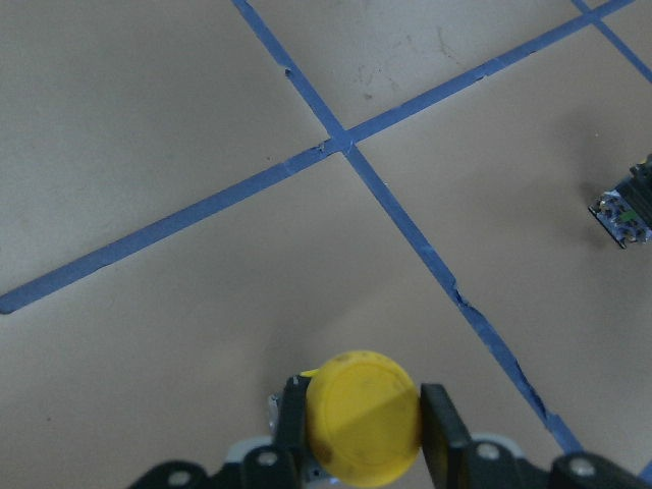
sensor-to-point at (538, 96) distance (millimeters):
323
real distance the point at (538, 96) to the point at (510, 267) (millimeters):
132
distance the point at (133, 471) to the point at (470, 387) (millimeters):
163
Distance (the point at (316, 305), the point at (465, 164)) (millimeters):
131
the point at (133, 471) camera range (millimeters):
206
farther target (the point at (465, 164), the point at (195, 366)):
point at (465, 164)
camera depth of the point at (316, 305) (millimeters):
246
